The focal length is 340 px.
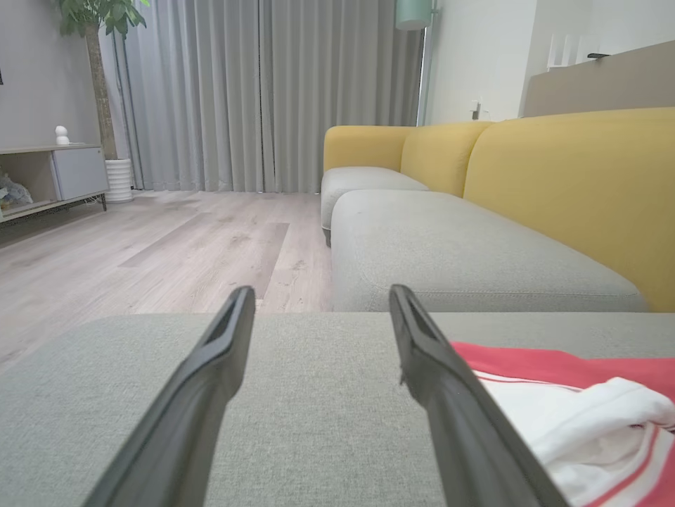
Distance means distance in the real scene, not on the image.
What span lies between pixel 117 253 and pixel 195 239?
0.405 meters

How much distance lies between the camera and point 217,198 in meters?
3.148

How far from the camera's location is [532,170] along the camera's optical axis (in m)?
1.110

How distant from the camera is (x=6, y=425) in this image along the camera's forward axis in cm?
23.5

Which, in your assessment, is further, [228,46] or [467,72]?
[228,46]

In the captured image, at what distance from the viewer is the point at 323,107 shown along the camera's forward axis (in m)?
3.377

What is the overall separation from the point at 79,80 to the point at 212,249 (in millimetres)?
2197

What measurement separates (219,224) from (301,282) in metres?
1.105

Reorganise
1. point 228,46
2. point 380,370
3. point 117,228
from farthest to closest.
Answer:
1. point 228,46
2. point 117,228
3. point 380,370

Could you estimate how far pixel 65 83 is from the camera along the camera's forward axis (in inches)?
99.03

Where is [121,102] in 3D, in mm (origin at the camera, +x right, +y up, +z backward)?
(-2098, 1470, -3240)

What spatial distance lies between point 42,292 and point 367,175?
1.718m

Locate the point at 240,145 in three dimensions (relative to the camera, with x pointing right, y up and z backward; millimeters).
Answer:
(-968, 1080, -3433)

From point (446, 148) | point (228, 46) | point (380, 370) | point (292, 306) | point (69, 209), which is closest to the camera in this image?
point (380, 370)

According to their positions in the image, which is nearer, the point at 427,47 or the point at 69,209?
the point at 69,209

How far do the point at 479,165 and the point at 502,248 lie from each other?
0.867m

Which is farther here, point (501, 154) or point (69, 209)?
point (69, 209)

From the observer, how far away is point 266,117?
11.076ft

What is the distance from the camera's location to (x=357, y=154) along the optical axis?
2729 millimetres

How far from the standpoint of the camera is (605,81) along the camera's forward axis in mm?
1215

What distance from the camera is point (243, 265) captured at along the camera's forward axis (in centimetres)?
156.9

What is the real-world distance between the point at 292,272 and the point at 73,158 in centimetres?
179.1

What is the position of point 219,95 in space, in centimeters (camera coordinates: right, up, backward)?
(-113.2, 151.8, -328.8)
